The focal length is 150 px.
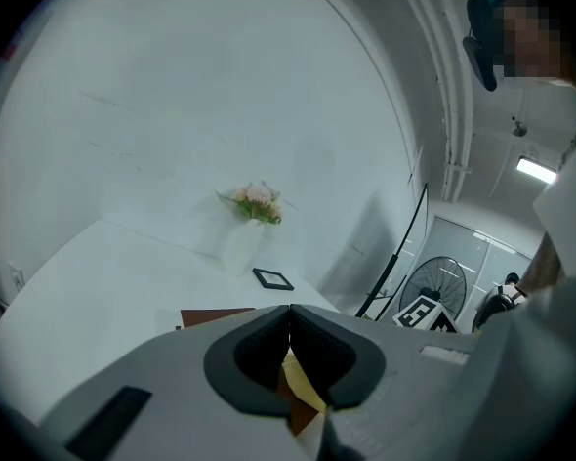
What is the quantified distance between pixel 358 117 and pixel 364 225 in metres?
0.742

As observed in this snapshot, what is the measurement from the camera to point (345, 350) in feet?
0.175

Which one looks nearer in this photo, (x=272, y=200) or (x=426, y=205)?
(x=272, y=200)

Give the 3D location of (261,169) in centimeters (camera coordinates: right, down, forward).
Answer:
(-9.6, -21.7, 49.6)

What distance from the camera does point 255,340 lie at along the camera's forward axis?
64 mm

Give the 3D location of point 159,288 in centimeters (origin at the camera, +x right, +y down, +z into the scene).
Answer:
(-27.3, 12.4, 24.5)

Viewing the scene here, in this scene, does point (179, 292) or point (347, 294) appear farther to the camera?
point (347, 294)

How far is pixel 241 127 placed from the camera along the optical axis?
40.7 centimetres

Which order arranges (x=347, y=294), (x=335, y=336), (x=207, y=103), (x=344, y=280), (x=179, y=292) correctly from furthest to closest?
(x=347, y=294) → (x=344, y=280) → (x=207, y=103) → (x=179, y=292) → (x=335, y=336)

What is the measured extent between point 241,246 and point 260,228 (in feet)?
0.267

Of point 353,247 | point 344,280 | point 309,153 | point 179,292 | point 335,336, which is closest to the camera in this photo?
point 335,336

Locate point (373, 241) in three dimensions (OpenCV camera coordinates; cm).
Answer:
(80.8, 10.8, 127.3)

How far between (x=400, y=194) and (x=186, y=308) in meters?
1.894

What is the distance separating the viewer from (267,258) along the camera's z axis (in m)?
0.648

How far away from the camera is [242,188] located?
441 millimetres

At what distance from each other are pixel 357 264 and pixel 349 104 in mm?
1202

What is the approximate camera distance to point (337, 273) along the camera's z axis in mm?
1078

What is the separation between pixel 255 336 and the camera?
64 mm

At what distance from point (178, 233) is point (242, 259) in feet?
0.752

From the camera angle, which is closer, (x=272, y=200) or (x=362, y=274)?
(x=272, y=200)

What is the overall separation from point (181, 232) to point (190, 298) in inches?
9.40

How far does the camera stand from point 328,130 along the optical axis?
58.8 centimetres

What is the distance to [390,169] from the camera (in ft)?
3.387
